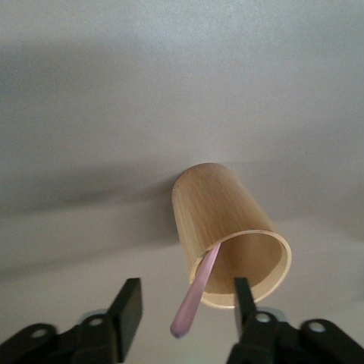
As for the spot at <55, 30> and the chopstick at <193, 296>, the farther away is the spot at <55, 30>.
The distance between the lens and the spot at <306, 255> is 0.40 metres.
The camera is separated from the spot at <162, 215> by 0.33 metres.
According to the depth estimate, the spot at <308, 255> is 0.40 metres from the camera.
